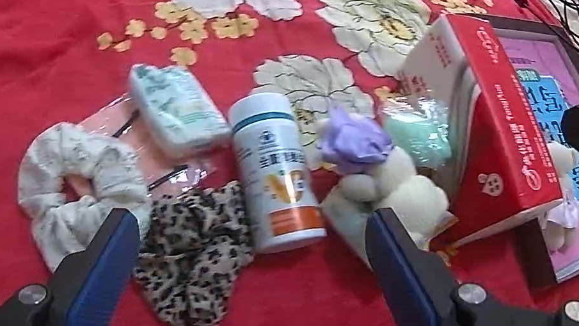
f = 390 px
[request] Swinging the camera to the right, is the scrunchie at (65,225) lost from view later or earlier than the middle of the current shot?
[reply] earlier
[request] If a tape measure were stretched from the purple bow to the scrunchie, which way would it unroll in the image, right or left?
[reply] left
